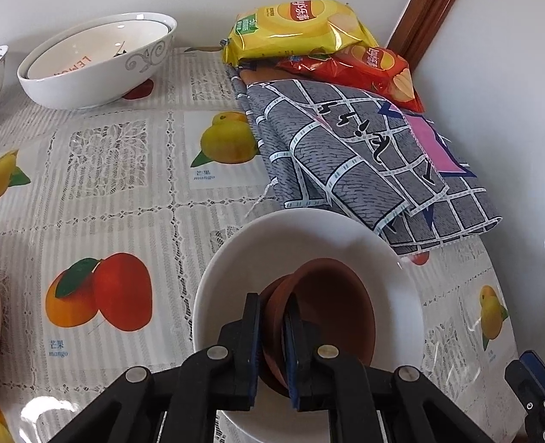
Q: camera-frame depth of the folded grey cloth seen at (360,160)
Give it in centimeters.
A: Approx. 16.3 centimeters
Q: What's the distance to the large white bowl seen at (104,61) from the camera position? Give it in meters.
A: Approx. 0.159 meters
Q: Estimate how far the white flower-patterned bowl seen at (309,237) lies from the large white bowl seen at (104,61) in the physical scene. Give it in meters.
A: Approx. 0.219 meters
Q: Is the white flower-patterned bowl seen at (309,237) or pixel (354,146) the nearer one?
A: The white flower-patterned bowl seen at (309,237)
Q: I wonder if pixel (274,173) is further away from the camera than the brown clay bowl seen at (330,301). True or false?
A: True
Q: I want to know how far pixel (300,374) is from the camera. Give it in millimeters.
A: Approx. 69 millimeters
